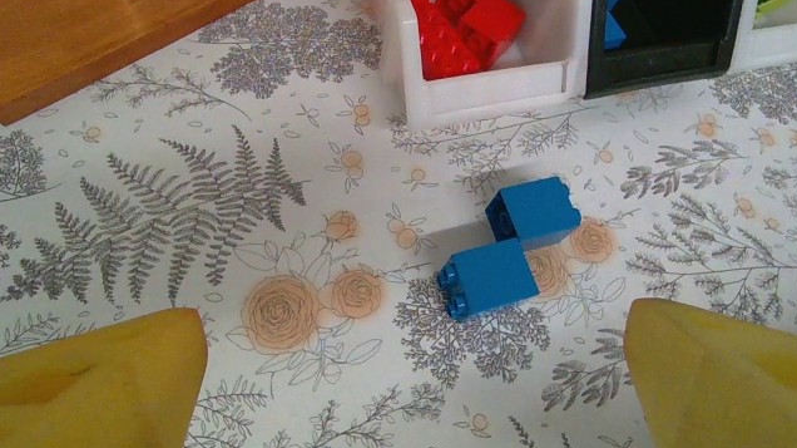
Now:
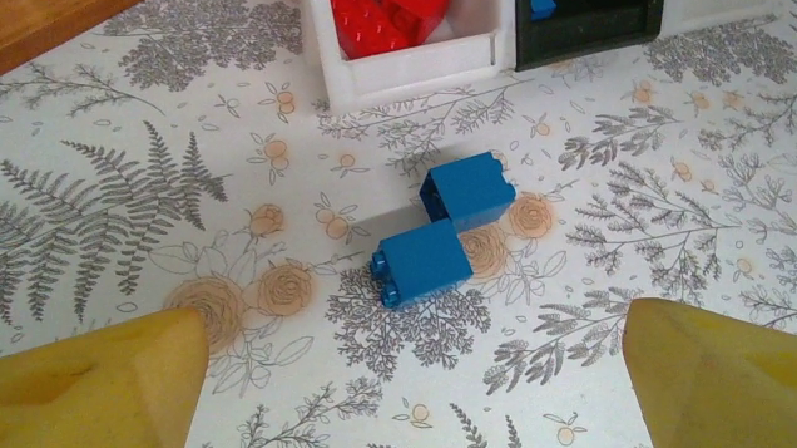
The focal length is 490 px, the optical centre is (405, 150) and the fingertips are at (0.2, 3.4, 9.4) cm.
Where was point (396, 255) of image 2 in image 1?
[466, 269]
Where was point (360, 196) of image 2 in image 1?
[429, 209]
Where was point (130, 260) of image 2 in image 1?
[217, 254]
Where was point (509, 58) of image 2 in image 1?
[579, 86]
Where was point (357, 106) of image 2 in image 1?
[431, 123]
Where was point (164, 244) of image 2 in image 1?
[248, 241]
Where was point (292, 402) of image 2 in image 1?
[361, 400]
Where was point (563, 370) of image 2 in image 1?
[619, 395]
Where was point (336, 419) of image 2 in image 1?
[401, 420]
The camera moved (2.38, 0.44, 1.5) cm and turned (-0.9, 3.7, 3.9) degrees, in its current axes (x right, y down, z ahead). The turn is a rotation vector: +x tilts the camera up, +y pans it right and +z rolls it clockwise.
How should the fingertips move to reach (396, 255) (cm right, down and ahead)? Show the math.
Match in image 1: (466, 269)
Lens distortion: small
Without the rotation = (466, 269) rotated by (0.9, -3.7, -3.9) degrees = (442, 257)
Disparity in x = 442 - 396 = 46 px
Pixels from centre = 442 - 405 = 37 px
Depth = (focal length · move right - pixels from centre · move ahead) / disparity = (490 · 2.38 - 37 · 1.5) / 46 = (1166.2 - 55.5) / 46 = 1110.7 / 46 = 24.1 cm
Right of the camera = (x - centre x) · depth / focal length = (396 - 405) · 24.1 / 490 = -0.4 cm
Down from the camera = (y - centre y) · depth / focal length = (255 - 150) · 24.1 / 490 = 5.2 cm
Offset = (right, down, depth) - fingertips = (-0.4, 5.2, 24.1) - (0.2, 3.4, 9.4) = (-0.6, 1.8, 14.7) cm
Would the fingertips close on that exact spot? no
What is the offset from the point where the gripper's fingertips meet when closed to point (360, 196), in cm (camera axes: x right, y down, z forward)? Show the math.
Match in image 1: (429, 209)
Lens distortion: small
Without the rotation = (429, 209) rotated by (0.9, -3.7, -3.9) degrees = (401, 200)
Disparity in x = 401 - 360 = 41 px
Pixels from centre = 401 - 405 = -4 px
Depth = (focal length · move right - pixels from centre · move ahead) / disparity = (490 · 2.38 - (-4) · 1.5) / 41 = (1166.2 - (-6)) / 41 = 1172.2 / 41 = 28.6 cm
Right of the camera = (x - centre x) · depth / focal length = (360 - 405) · 28.6 / 490 = -2.6 cm
Down from the camera = (y - centre y) · depth / focal length = (196 - 150) · 28.6 / 490 = 2.7 cm
Offset = (right, down, depth) - fingertips = (-2.6, 2.7, 28.6) - (0.2, 3.4, 9.4) = (-2.8, -0.7, 19.2) cm
Would the fingertips close on that exact spot? no
